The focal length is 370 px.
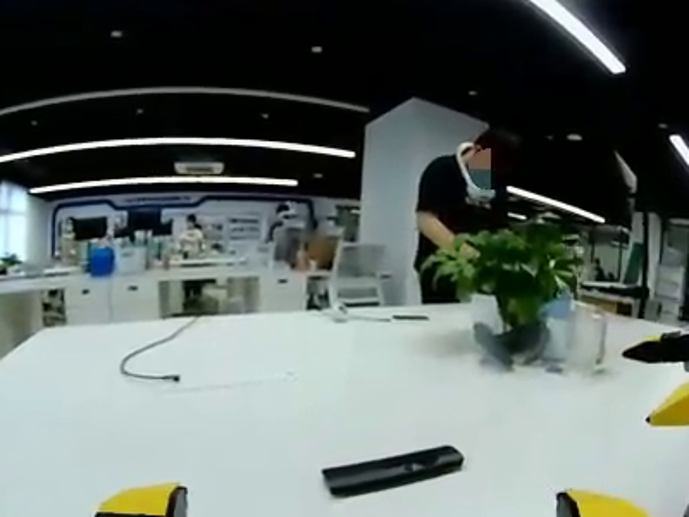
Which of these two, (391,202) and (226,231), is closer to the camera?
(391,202)

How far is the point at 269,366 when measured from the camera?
65.6 cm

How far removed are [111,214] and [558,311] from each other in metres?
6.233

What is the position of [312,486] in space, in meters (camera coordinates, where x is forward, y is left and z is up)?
(0.298, 0.035, -0.215)

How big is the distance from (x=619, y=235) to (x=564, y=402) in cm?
640.6

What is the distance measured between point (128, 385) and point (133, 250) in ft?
9.265

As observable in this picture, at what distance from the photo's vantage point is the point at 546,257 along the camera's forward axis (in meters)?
0.700

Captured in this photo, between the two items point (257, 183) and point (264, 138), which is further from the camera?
point (257, 183)

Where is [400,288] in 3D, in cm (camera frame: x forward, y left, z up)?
(340.2, -52.7, -28.3)

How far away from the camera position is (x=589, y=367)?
0.613 meters

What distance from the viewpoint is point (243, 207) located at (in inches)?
231.04

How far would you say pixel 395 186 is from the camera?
3621mm

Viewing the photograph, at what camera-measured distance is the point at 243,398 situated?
1.655 feet

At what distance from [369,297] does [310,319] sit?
6.387 ft

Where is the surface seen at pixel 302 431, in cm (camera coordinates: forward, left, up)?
(41.0, 5.5, -21.0)

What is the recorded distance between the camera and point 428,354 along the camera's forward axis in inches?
29.68

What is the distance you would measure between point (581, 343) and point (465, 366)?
0.260 metres

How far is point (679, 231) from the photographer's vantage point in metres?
4.185

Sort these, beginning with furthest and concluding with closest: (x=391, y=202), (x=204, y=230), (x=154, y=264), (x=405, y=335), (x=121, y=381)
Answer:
1. (x=204, y=230)
2. (x=391, y=202)
3. (x=154, y=264)
4. (x=405, y=335)
5. (x=121, y=381)

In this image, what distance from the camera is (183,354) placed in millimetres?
704

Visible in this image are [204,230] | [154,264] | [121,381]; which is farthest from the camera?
[204,230]

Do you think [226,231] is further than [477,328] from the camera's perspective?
Yes

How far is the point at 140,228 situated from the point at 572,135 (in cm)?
598.0
